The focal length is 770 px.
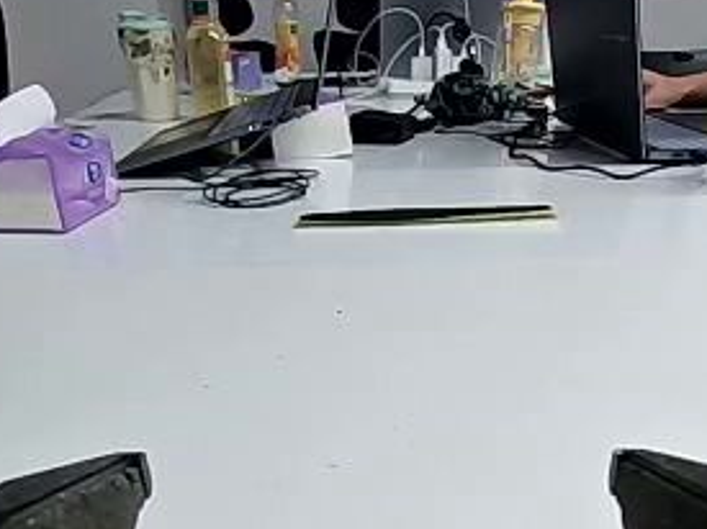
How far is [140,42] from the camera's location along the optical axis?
1.112m

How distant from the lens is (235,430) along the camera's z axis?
341 millimetres

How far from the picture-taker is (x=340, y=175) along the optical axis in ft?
2.871

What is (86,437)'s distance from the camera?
0.334 meters

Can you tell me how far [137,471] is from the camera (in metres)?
0.094

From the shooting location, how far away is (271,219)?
724mm

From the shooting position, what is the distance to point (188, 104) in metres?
1.142

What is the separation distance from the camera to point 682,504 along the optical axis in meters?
0.076
